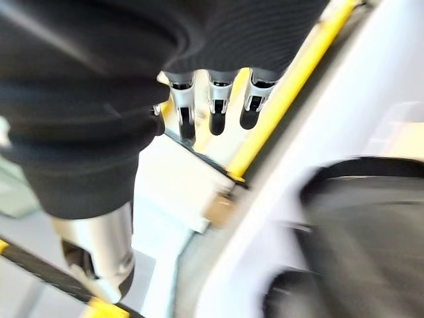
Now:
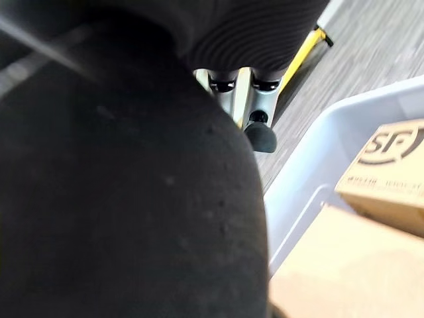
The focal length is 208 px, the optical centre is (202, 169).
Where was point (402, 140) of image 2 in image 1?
out of view
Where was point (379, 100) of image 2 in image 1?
out of view
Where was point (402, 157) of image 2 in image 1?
out of view
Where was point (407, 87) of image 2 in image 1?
out of view
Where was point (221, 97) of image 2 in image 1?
out of view
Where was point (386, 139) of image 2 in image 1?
out of view
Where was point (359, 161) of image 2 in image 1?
out of view
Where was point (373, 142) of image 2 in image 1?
out of view
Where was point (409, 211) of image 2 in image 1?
out of view
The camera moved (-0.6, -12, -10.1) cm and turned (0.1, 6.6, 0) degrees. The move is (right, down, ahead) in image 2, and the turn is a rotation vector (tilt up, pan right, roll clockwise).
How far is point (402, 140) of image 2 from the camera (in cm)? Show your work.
In image 1: out of view, so can't triangulate
Depth by eye ≈ 25.0 cm
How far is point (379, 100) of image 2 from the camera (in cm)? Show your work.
In image 1: out of view, so can't triangulate
Depth by eye ≈ 27.4 cm
